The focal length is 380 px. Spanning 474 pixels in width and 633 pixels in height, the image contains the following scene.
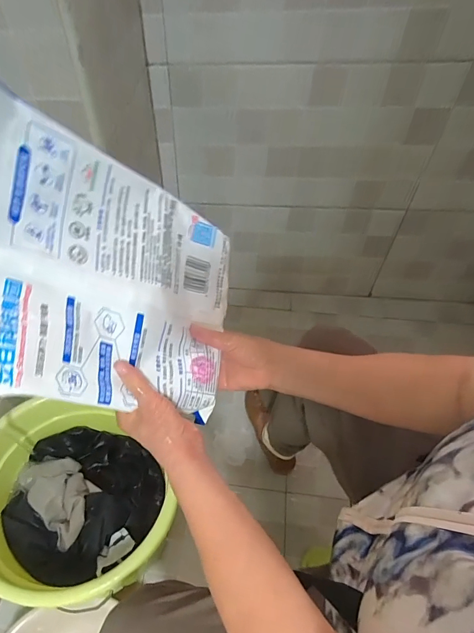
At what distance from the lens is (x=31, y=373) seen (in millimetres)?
321

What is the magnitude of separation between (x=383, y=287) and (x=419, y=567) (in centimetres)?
117.3

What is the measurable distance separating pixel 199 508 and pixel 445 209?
1108 mm

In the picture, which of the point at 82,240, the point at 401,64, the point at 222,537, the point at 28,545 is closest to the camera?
the point at 222,537

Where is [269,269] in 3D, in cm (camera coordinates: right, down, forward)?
(8.9, -11.5, 129.4)

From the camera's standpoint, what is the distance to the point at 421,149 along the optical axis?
41.50 inches

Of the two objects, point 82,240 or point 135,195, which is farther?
point 135,195

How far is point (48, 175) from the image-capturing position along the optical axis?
0.378m

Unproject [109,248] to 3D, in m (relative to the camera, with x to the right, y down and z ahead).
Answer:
(-0.141, -0.064, 0.418)

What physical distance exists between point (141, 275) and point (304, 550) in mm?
705

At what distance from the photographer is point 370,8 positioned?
0.883m

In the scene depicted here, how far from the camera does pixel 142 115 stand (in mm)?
968

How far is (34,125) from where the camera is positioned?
0.371 metres

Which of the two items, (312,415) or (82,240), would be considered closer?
(82,240)

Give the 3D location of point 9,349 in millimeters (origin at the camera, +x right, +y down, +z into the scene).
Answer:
(-205, 33, 315)

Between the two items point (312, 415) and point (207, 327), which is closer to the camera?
point (207, 327)

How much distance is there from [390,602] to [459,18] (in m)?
1.057

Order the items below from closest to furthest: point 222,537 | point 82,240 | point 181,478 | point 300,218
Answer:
point 222,537 → point 181,478 → point 82,240 → point 300,218

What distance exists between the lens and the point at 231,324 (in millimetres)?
1238

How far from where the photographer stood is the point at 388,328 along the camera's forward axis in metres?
1.258

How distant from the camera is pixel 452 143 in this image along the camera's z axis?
3.438 feet

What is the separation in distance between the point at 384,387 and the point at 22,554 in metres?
0.614

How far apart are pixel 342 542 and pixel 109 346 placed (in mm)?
331
